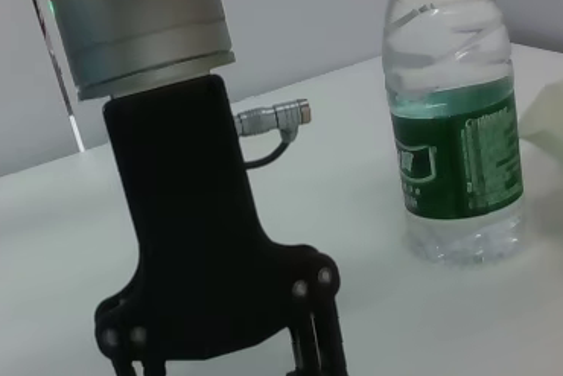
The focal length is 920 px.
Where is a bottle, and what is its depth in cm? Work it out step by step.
Location: (446, 38)
Opposite edges: (386, 87), (511, 69)
Size in the image = √((511 − 386)² + (87 − 69)²) = 126 px
Physical size ≈ 5.8 cm
Depth = focal length × physical size ÷ size in the image = 920 × 5.8 ÷ 126 = 42.3 cm
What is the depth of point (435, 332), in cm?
41.8
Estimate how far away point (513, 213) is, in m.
0.458
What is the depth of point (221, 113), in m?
0.292
